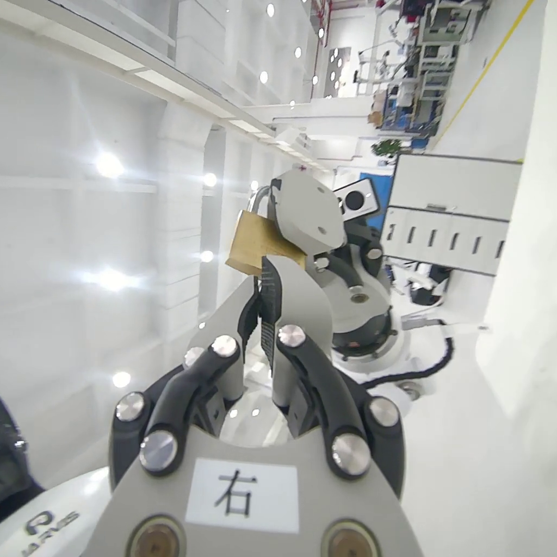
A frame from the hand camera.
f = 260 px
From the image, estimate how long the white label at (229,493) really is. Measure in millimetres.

Approximately 23mm.

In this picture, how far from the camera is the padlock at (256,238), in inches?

Roughly 6.3in from the viewpoint.

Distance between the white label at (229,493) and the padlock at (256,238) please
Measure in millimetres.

It's about 126mm.

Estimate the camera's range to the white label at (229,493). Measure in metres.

Depth: 0.054m.

